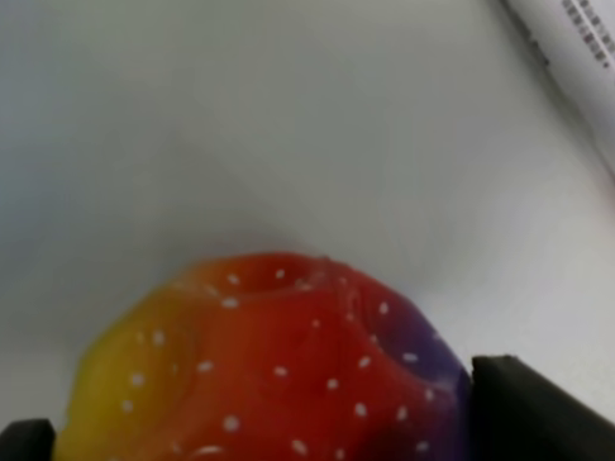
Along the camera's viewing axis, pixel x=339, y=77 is 6in out.
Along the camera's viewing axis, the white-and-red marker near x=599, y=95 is 6in out.
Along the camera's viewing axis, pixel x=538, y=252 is 6in out.
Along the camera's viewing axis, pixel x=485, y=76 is 6in out.
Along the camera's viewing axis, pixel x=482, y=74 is 6in out.
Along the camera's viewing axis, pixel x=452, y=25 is 6in out.
